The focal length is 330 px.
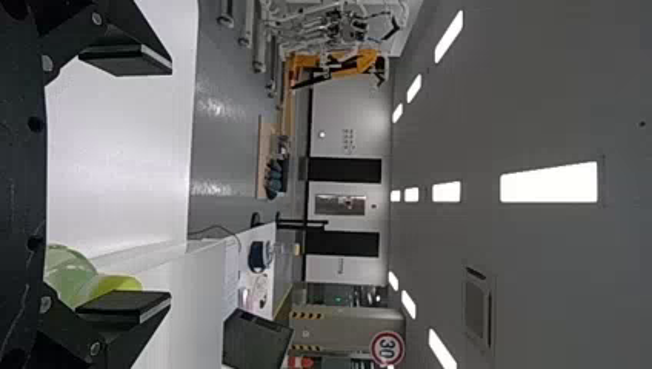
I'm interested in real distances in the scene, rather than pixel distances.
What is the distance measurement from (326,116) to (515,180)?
4498mm

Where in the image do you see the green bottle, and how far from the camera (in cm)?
(74,269), 17.0 cm

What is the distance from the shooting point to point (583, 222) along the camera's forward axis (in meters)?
1.801

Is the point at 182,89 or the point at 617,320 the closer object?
the point at 182,89

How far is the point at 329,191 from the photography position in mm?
6501

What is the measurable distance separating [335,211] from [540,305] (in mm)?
4543

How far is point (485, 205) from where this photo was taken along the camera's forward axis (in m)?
2.886

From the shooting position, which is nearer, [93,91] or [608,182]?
[93,91]

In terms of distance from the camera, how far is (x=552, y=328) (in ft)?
6.575

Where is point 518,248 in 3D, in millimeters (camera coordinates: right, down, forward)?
(1376, 470, 2366)

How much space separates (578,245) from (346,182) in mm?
4797

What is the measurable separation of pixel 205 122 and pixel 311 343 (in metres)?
3.829

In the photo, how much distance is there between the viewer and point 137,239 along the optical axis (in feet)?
1.420

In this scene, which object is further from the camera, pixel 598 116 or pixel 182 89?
pixel 598 116

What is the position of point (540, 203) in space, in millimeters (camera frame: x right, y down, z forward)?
(1400, 138, 2164)

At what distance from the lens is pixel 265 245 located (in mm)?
1386

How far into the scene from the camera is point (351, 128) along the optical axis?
21.372ft

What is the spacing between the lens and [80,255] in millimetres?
183
